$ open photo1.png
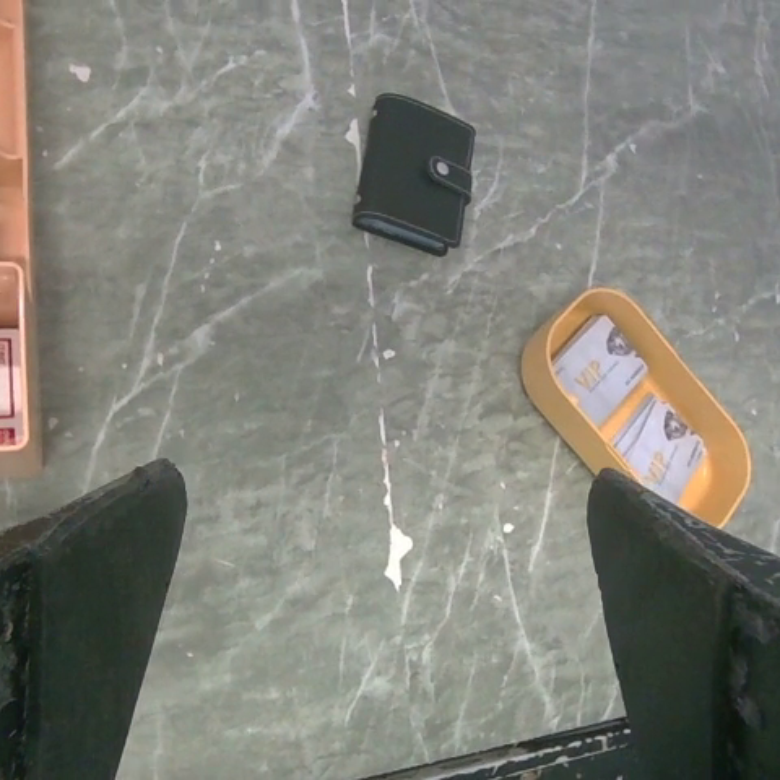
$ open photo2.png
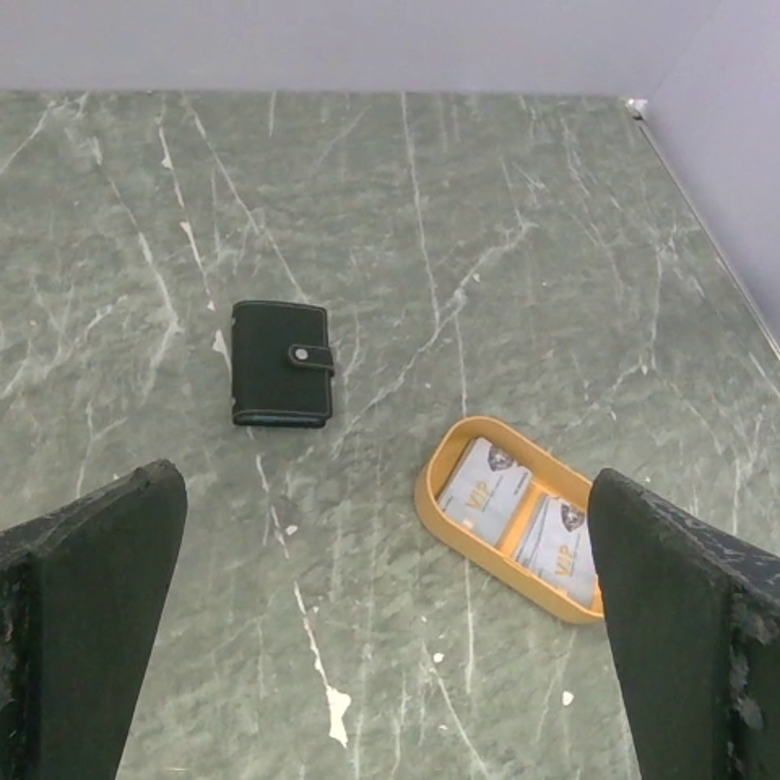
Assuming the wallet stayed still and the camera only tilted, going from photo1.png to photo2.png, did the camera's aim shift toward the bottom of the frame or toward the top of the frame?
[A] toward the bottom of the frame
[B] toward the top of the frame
[B] toward the top of the frame
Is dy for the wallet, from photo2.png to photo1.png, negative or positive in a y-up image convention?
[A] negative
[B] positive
[B] positive
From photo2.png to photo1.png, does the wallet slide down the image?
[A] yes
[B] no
[B] no
